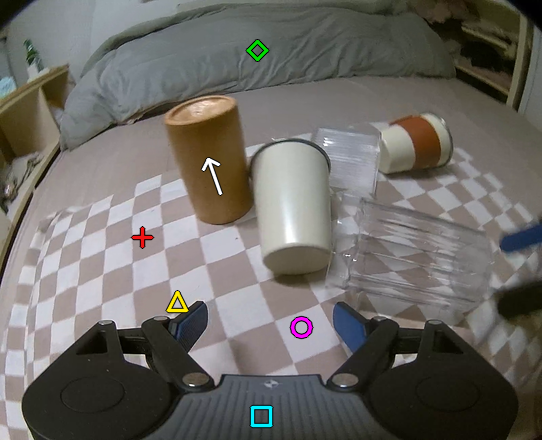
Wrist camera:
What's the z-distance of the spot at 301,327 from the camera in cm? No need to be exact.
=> 19
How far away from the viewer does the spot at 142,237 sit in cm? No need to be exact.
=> 26
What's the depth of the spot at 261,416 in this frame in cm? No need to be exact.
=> 5
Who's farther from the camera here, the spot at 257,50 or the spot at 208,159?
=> spot at 257,50
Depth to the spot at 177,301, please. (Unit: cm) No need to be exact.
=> 21
